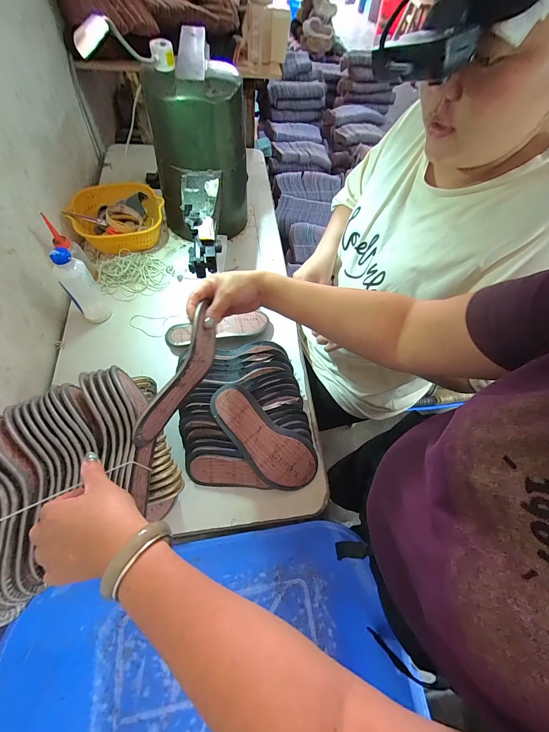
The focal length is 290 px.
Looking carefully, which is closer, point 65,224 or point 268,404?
point 268,404

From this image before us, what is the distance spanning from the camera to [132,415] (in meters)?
0.382

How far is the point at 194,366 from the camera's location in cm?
41.4

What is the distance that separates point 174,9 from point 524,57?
91.9 cm

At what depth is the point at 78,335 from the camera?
65.6cm

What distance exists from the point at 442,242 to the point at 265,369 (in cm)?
35.9

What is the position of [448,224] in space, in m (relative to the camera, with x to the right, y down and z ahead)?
(0.263, -0.215, 0.445)

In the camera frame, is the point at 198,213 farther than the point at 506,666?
Yes

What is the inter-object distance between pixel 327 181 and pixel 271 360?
1612 millimetres

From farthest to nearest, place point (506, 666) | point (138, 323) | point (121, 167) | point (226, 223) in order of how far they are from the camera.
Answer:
point (121, 167)
point (226, 223)
point (138, 323)
point (506, 666)

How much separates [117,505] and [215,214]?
0.566 m

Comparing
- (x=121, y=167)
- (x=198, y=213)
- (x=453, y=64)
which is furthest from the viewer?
(x=121, y=167)

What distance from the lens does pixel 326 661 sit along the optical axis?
24.3 centimetres

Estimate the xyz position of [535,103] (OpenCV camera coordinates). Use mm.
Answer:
(287, -288, 323)

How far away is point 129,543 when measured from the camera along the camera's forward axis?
0.864 ft

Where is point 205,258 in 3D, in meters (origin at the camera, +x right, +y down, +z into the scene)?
(-0.137, -0.212, 0.581)

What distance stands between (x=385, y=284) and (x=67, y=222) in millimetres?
761

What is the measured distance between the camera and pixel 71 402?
385 mm

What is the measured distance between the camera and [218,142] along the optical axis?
2.081 feet

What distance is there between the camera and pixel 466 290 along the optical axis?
17.46 inches

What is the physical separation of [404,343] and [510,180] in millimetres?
274

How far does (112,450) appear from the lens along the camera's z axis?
0.371 metres

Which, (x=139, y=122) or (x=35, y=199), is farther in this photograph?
(x=139, y=122)
